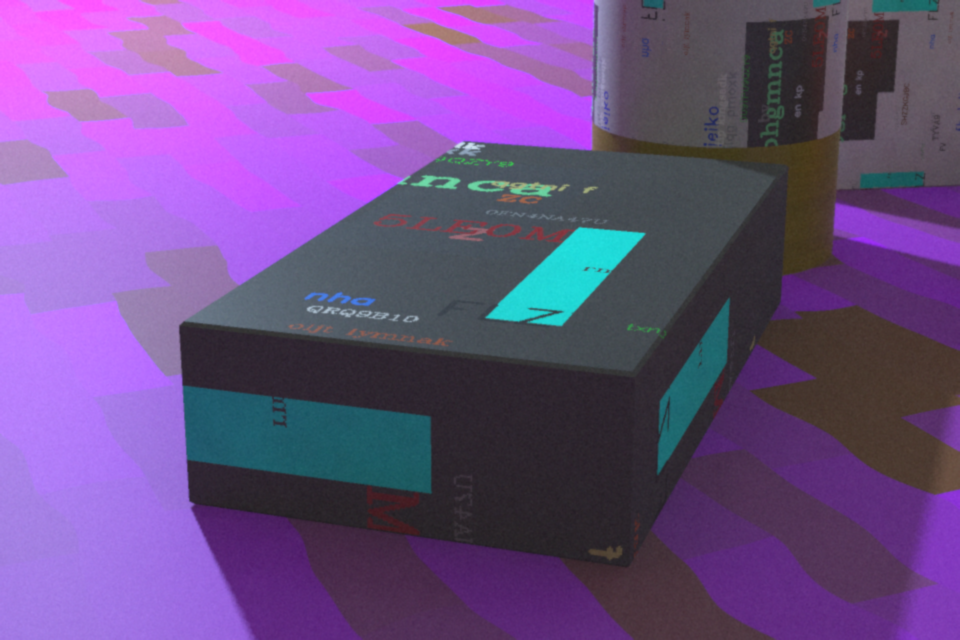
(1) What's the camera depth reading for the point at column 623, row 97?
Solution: about 0.522 metres
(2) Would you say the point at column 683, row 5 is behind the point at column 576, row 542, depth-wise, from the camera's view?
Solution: yes
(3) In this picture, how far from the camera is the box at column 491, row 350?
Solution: about 0.344 metres
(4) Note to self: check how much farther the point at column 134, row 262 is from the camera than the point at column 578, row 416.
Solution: about 0.204 metres
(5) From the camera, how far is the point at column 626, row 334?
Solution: about 0.353 metres
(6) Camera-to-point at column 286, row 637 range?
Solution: about 0.320 metres
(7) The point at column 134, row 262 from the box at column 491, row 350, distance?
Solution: about 0.227 metres
